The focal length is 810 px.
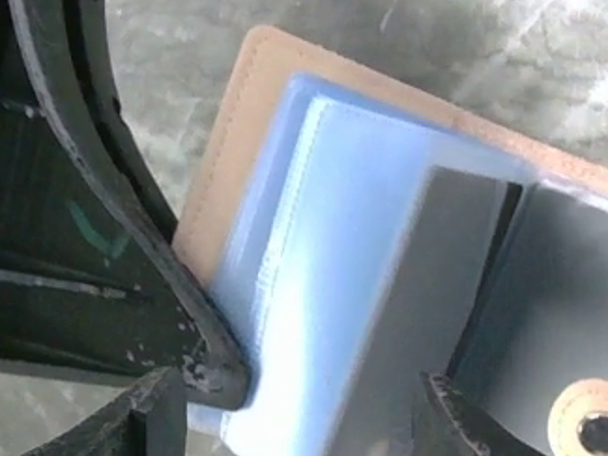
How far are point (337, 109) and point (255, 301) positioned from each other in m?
0.050

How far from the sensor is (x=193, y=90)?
0.302 m

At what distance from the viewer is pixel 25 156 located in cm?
19.0

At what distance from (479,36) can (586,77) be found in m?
0.035

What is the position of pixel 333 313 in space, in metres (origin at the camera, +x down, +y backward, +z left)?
(0.020, -0.185, -0.007)

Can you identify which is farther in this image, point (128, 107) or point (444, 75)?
point (128, 107)

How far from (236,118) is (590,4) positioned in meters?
0.096

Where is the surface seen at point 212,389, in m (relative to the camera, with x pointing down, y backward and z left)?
(0.040, -0.198, 0.022)

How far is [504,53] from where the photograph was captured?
0.226 m

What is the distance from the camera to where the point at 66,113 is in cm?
18.2

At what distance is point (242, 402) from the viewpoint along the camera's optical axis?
0.646ft

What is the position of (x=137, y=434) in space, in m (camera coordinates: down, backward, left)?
(0.029, -0.113, 0.023)

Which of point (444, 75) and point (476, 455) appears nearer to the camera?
point (476, 455)

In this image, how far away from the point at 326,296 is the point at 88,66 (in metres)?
0.081

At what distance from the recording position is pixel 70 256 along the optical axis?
0.196 m

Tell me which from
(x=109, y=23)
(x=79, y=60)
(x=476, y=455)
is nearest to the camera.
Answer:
(x=476, y=455)

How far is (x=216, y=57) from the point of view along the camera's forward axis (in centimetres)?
29.6

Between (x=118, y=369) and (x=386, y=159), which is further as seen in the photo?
(x=118, y=369)

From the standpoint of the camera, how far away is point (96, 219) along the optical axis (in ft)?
0.637

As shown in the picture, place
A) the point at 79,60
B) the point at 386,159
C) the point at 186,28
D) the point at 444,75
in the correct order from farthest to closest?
the point at 186,28, the point at 444,75, the point at 79,60, the point at 386,159

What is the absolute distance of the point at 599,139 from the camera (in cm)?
20.7

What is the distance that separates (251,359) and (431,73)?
10.1 centimetres

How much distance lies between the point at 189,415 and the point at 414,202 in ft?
0.269
